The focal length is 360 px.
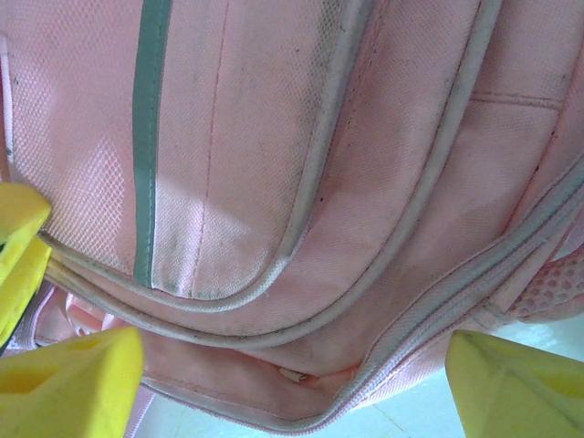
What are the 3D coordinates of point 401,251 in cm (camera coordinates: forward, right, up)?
(11.8, 3.7, -1.1)

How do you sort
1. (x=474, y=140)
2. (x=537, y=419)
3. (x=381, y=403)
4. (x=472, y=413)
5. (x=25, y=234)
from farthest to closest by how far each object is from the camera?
(x=381, y=403), (x=25, y=234), (x=474, y=140), (x=472, y=413), (x=537, y=419)

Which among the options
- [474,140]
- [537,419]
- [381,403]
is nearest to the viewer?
[537,419]

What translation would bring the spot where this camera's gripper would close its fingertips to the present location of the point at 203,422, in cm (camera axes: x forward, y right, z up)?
(11.7, -5.2, -8.7)

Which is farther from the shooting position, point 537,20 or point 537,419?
point 537,20

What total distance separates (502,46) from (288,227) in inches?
3.08

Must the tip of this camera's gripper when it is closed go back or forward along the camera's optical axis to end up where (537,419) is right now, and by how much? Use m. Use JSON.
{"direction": "back", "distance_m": 0.032}

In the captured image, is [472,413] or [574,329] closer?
[472,413]

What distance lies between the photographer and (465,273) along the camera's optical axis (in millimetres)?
108

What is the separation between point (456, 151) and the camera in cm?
10.7

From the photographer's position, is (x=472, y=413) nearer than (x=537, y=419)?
No

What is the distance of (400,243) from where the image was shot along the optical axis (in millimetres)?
116

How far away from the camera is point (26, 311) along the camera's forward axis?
0.18 metres

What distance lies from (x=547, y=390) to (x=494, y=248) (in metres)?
0.05

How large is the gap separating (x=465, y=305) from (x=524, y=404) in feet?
0.16

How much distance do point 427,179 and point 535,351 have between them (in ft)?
0.17

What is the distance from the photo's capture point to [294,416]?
0.14 m

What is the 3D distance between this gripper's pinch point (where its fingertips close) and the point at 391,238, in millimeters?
47

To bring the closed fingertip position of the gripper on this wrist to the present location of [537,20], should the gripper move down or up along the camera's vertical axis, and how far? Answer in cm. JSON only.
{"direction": "up", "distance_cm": 8.5}

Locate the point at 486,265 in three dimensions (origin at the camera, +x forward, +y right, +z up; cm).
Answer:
(10.6, 5.9, -1.4)

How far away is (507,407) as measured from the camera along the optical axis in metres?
0.07

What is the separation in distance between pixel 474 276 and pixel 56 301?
0.656 ft

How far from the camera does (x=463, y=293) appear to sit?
0.11m

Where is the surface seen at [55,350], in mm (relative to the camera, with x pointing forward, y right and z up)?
(77, -51, -29)

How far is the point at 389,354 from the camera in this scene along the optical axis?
11.5 centimetres

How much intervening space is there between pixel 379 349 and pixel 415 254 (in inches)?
1.32

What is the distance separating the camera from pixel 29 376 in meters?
0.07
